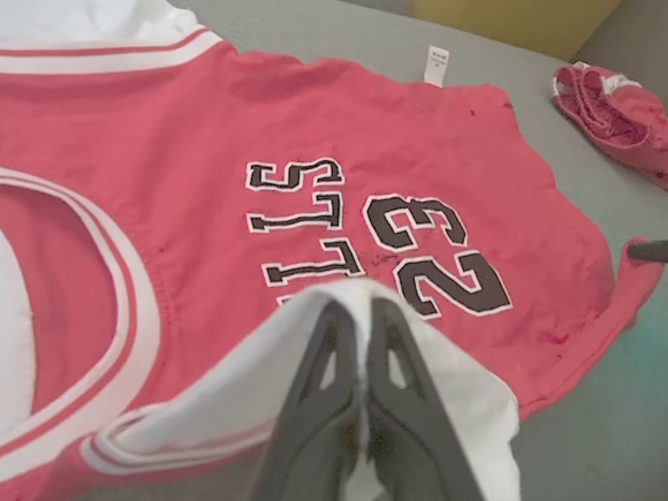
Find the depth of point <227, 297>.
roughly 0.270 metres

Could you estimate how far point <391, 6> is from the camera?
roughly 0.753 metres

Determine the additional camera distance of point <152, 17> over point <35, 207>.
roughly 0.095 metres

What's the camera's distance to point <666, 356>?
roughly 0.436 metres

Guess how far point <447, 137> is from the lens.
roughly 0.436 metres

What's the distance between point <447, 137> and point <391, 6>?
roughly 0.400 metres

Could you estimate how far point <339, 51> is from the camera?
roughly 0.457 metres

